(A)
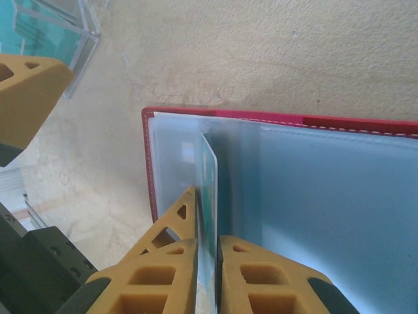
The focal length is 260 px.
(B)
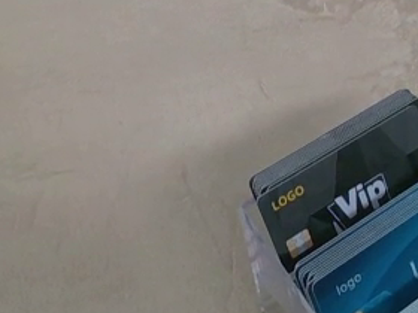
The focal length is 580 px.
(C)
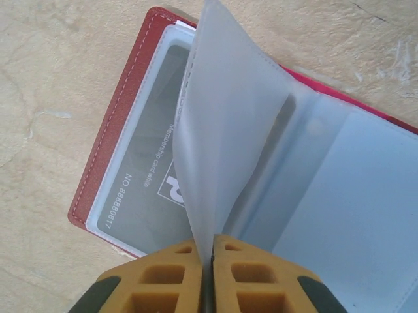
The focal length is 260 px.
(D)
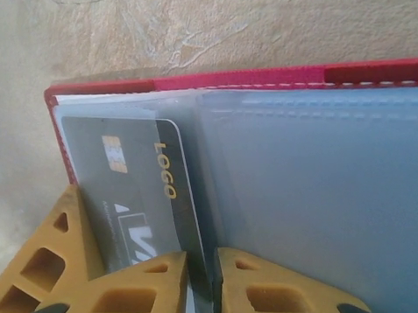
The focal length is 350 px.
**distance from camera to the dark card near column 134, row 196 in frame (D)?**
It's roughly 9.9cm from the lens.

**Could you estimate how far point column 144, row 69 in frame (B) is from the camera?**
Roughly 36.6cm from the viewpoint.

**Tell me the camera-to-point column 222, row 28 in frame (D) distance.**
7.3cm, roughly.

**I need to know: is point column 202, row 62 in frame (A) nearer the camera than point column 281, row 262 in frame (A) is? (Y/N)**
N.

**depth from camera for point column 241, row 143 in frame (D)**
7.4cm or so.

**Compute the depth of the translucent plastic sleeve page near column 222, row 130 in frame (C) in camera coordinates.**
The translucent plastic sleeve page near column 222, row 130 in frame (C) sits about 7.9cm away.

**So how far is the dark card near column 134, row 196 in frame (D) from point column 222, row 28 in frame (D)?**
Just about 5.3cm.

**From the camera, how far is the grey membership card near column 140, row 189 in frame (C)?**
I'd say 11.0cm.

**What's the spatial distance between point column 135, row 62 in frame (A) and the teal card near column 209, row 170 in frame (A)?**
Straight line: 9.4cm.

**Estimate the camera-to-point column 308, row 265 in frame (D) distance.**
Its depth is about 7.5cm.

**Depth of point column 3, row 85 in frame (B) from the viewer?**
Its depth is about 36.2cm.

